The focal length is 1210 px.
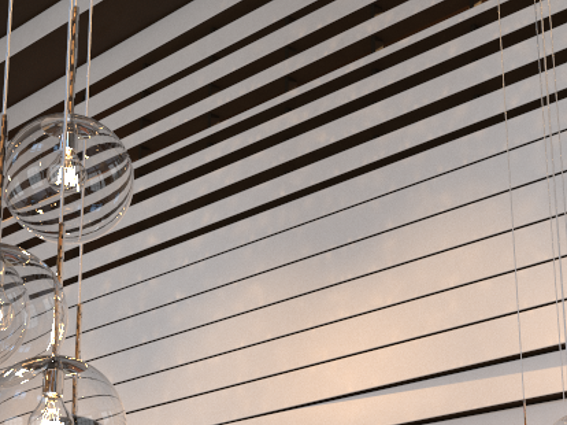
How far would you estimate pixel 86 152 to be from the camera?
1545 millimetres

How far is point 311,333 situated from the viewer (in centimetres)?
566

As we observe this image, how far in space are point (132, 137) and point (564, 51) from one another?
298cm

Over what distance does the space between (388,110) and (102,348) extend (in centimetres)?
221

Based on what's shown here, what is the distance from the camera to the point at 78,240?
1.59 meters

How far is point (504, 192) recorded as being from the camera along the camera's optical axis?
5.13m

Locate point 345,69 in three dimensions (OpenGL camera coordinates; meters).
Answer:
(0.31, 0.70, -6.04)

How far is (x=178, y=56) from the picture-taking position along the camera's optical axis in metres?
7.18

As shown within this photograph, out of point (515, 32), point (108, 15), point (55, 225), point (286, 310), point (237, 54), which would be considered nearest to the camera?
point (55, 225)

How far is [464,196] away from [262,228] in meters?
1.25

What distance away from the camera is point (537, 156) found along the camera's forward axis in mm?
5022

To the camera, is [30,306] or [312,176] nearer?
[30,306]

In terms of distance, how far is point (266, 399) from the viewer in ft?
18.9

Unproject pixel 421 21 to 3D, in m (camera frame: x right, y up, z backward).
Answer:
(0.67, 0.92, -5.94)

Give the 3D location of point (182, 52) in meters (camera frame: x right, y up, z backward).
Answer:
(-0.57, 0.90, -7.16)

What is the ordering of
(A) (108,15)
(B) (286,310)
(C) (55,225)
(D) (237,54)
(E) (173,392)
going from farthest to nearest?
(A) (108,15) > (D) (237,54) > (E) (173,392) > (B) (286,310) > (C) (55,225)

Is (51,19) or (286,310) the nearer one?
(286,310)

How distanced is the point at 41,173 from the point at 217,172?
4.95 m

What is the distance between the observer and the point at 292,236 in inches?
234

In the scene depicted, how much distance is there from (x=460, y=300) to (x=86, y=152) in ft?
12.2

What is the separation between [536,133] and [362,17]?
1.51 m

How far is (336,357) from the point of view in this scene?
5510 mm

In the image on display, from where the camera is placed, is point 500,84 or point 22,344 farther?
point 500,84
